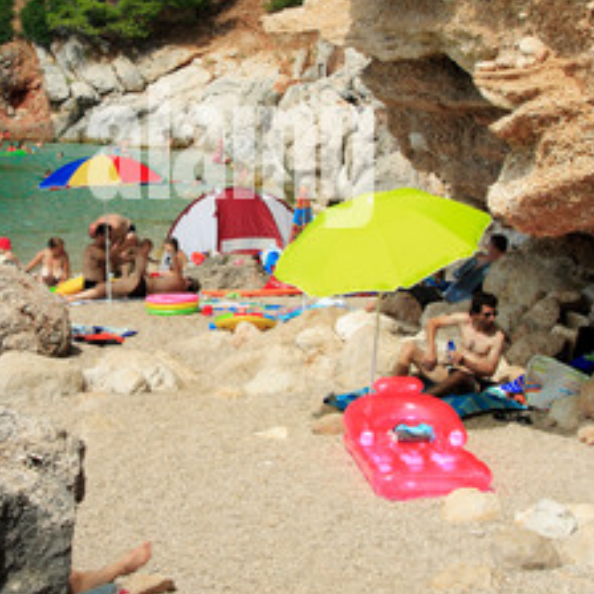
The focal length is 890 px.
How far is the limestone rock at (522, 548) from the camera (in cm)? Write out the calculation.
Edge pixels: (490, 548), (557, 549)
Real size: about 33.5 cm
Apparent size = sqrt((557 - 490)^2 + (549 - 548)^2) = 67 px
Distance = focal length * real size / apparent size = 890 * 33.5 / 67 = 445.0 cm
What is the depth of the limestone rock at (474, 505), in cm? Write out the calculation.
Edge pixels: (440, 507), (500, 507)
Real size: about 34.6 cm
Apparent size = 500 - 440 = 60 px
Distance = focal length * real size / apparent size = 890 * 34.6 / 60 = 513.2 cm
